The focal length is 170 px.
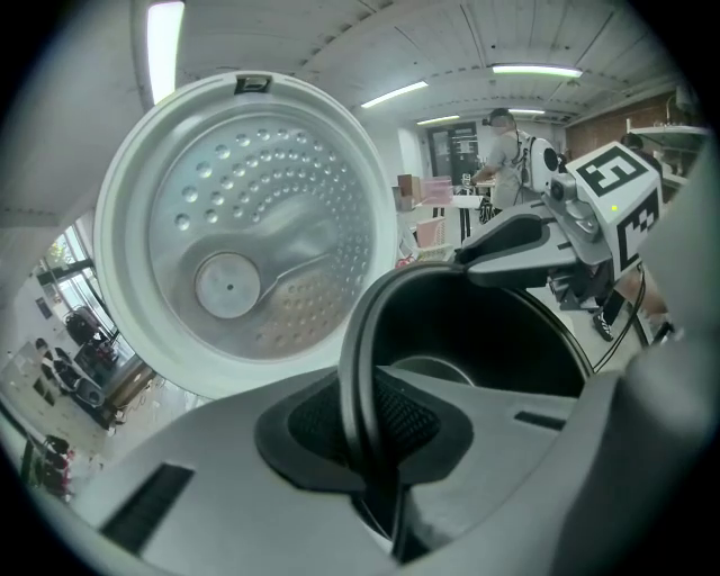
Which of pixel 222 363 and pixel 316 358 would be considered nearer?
pixel 222 363

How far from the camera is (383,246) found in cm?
22.2

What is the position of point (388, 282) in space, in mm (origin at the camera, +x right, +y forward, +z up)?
(21, 121, 0)

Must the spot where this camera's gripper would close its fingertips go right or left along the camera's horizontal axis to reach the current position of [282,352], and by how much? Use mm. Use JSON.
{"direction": "left", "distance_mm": 75}

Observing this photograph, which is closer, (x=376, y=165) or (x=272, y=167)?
(x=272, y=167)

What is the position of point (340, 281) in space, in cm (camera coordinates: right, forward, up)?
(-2.0, 17.8, 0.2)

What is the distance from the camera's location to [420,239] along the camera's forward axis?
4.152 feet

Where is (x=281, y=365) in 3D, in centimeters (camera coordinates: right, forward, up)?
(-6.8, 13.4, -7.2)

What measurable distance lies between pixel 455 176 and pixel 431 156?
116.0 cm

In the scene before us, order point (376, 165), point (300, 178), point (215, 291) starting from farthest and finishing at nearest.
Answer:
point (376, 165) → point (300, 178) → point (215, 291)

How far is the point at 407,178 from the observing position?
14.374 feet

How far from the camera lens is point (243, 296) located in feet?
0.38

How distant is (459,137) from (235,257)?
7907 mm

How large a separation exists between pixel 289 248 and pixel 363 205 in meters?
0.10

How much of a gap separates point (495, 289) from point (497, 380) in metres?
0.10

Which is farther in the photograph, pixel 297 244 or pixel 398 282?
pixel 297 244

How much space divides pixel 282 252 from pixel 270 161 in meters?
0.07

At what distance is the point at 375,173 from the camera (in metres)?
0.18

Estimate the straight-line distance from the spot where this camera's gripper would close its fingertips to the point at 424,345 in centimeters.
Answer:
7.0

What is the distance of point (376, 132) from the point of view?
12.675 feet

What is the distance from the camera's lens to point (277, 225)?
0.430 feet

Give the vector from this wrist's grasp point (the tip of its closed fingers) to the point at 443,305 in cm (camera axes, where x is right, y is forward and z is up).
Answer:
(7.1, 3.7, 3.3)

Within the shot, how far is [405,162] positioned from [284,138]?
565.4cm

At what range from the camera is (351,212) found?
0.598 feet

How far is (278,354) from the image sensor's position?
135mm

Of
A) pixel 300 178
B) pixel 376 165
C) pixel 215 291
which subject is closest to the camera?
pixel 215 291

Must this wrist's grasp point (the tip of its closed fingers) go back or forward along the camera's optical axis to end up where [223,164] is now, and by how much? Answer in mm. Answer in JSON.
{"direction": "back", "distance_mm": 26}
